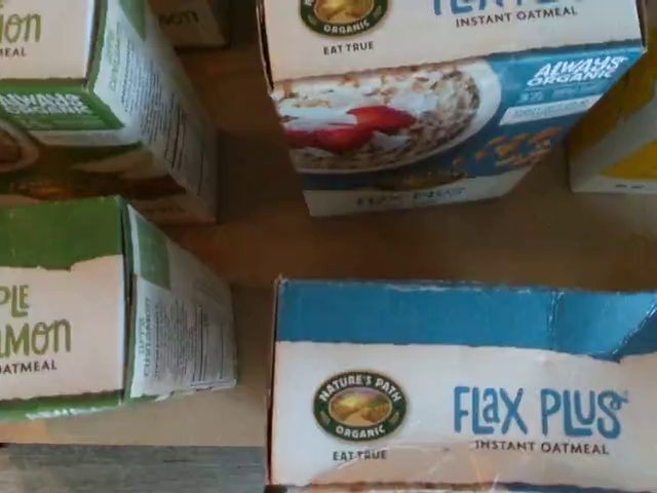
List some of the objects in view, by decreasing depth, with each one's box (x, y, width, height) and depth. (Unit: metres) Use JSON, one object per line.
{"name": "yellow and white box", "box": [568, 0, 89, 194], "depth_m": 0.341}
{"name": "blue oatmeal box", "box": [260, 0, 385, 216], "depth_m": 0.239}
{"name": "green oatmeal box", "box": [0, 0, 218, 223], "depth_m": 0.238}
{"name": "blue oatmeal box", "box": [270, 281, 387, 212], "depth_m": 0.191}
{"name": "green oatmeal box", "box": [0, 197, 236, 224], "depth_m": 0.191}

